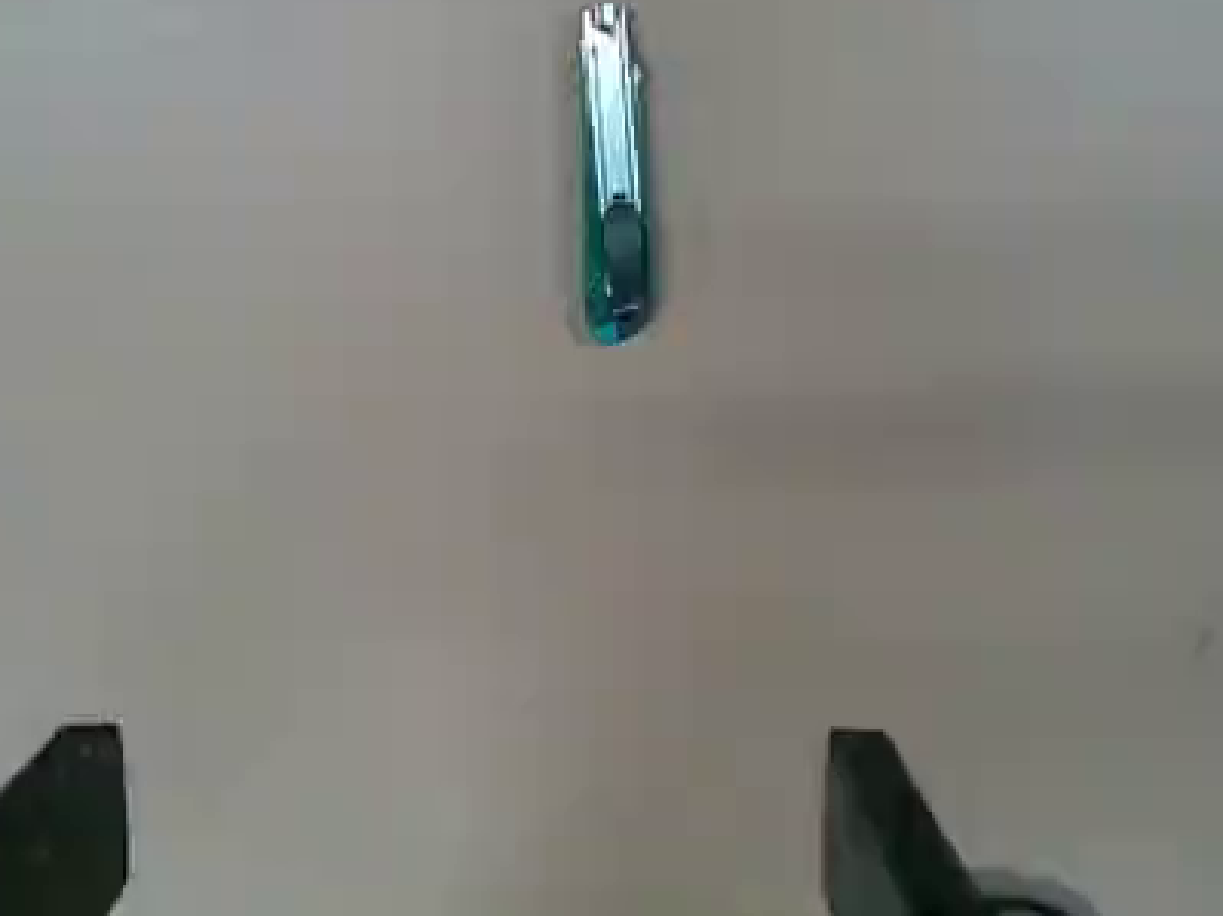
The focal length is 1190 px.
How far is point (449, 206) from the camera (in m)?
0.622
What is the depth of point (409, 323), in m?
0.635
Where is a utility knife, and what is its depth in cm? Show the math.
Position in the image: (608, 170)
Opposite edges: (613, 4), (618, 344)
Span in the image = sqrt((618 - 613)^2 + (344 - 4)^2) = 340 px
Real span: about 17.3 cm
Distance = focal length * real span / span in the image = 1190 * 17.3 / 340 = 60.5 cm
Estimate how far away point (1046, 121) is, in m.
0.607
